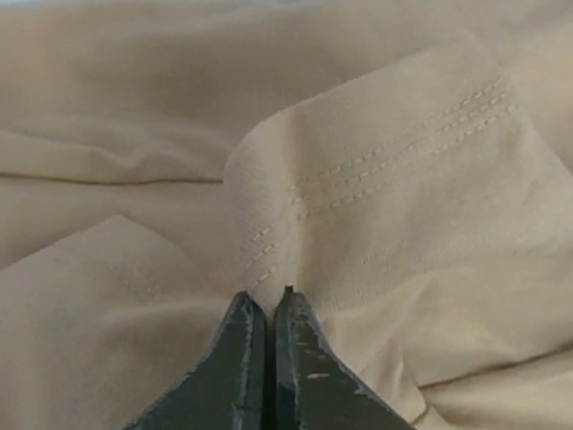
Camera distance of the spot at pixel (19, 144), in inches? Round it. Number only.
9
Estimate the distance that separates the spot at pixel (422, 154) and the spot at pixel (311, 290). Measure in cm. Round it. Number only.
4
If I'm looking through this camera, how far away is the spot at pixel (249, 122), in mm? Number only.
244
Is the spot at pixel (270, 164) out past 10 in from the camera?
no
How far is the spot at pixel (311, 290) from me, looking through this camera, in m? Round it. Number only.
0.16
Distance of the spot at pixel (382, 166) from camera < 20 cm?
yes
